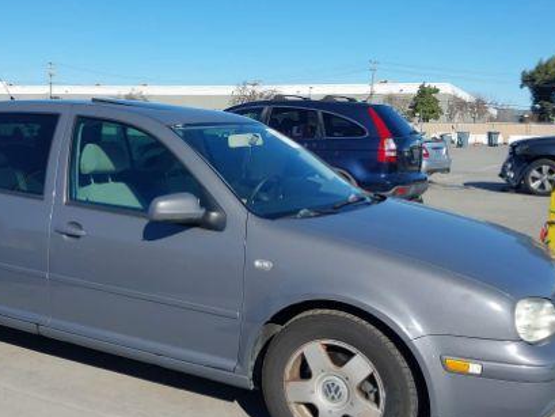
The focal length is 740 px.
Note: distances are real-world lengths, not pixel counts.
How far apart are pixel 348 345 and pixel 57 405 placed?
174 cm

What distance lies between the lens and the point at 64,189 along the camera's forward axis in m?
4.22

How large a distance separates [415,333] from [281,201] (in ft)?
3.67

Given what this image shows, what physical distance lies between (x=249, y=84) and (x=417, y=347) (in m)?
65.6

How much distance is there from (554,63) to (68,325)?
75678 millimetres

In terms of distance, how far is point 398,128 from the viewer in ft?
34.1

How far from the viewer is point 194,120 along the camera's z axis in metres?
4.41

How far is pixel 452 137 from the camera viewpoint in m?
52.8

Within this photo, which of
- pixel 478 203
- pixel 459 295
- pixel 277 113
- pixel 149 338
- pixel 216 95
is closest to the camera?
pixel 459 295

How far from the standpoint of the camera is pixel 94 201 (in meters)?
4.14

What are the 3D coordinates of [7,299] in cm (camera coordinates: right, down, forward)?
(-164, 55, 442)

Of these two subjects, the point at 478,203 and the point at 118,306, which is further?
the point at 478,203

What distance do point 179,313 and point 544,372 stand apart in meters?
1.74

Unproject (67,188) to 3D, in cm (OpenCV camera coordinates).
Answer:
(-122, -12, 422)

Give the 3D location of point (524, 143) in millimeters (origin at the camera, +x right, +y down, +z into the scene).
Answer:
(4963, -1315, 15344)

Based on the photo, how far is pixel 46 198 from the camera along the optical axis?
4.25 m

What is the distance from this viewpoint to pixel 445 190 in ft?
53.5

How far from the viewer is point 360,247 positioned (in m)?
3.50

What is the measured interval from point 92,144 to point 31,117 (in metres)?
0.54

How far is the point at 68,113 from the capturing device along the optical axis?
4427 mm

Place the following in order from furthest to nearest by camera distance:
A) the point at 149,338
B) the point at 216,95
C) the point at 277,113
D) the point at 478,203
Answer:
the point at 216,95 → the point at 478,203 → the point at 277,113 → the point at 149,338

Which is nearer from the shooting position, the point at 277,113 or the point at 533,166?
the point at 277,113

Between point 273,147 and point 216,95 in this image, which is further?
point 216,95
